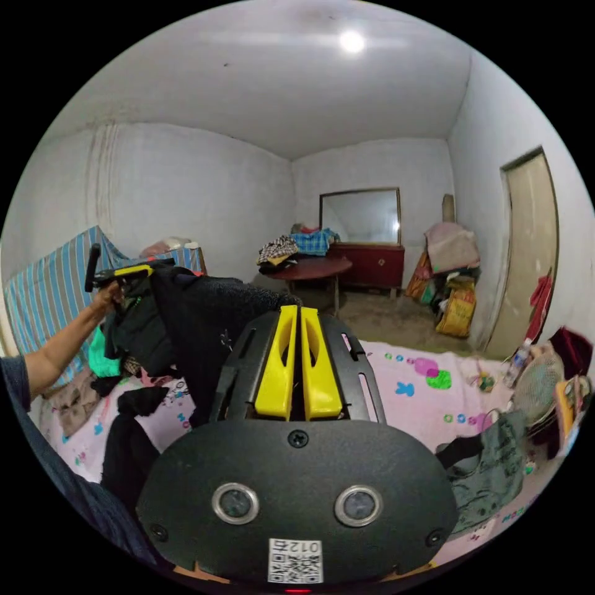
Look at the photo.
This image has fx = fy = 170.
How far does pixel (317, 148) lie from the point of view of this shot?
252 cm.
Between pixel (363, 319) and pixel (317, 148), what's the distance?
319 cm.
How far away does pixel (348, 150) sit from the point where this was shot?
243 cm.
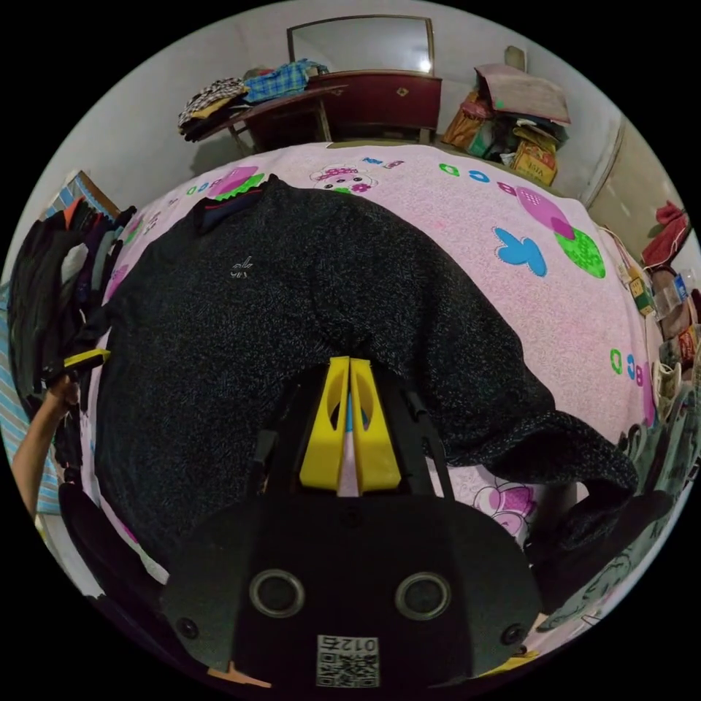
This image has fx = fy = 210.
How far does pixel (324, 312) lie from the point of view of this shot?
21 cm.
Between pixel (212, 309) and pixel (277, 210), what's the distance?
19 cm.
How far away does pixel (277, 210) sit from the point where this was shot?
27 cm.
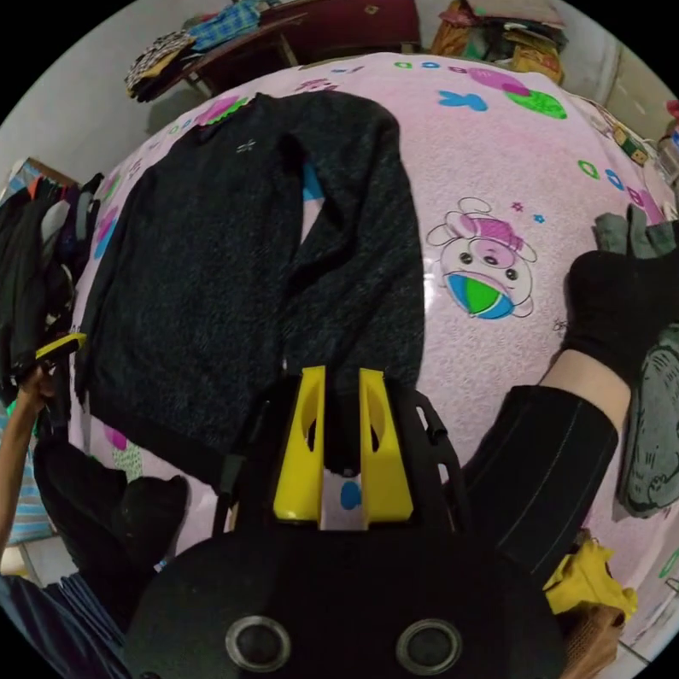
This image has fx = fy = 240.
How far does pixel (149, 476) lie from the point of view of this shot?
31 cm.
Between pixel (301, 299) and pixel (537, 306), what's the distance?
26 cm.
How far away does pixel (386, 197) sit from the point where this was shot?
26 cm.
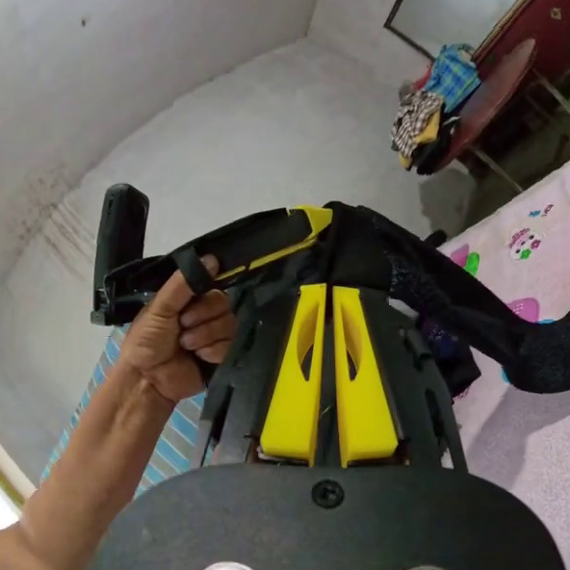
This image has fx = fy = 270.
How far does pixel (445, 130) lie from the point of view of this shot?
142 cm.
Between pixel (481, 64) and pixel (225, 108), what's the distance?
241 cm.
How far away does pixel (527, 176) sit from the point where this was shot?
141 cm.
